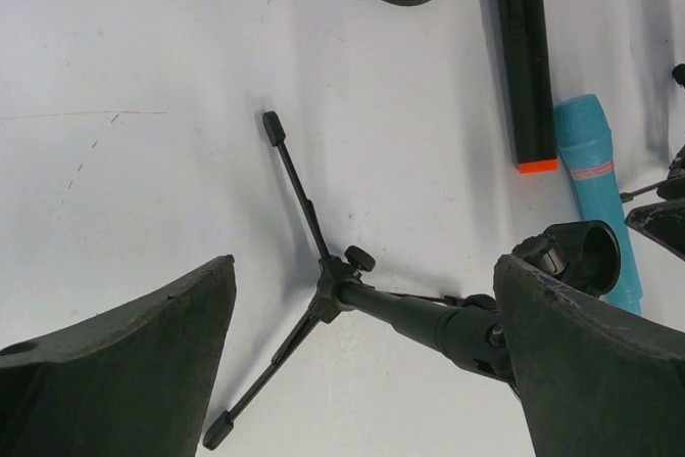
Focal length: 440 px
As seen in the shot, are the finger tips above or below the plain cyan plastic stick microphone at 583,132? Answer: below
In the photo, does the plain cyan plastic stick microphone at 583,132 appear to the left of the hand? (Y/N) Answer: N
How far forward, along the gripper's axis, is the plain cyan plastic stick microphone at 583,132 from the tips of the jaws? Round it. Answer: 22 cm
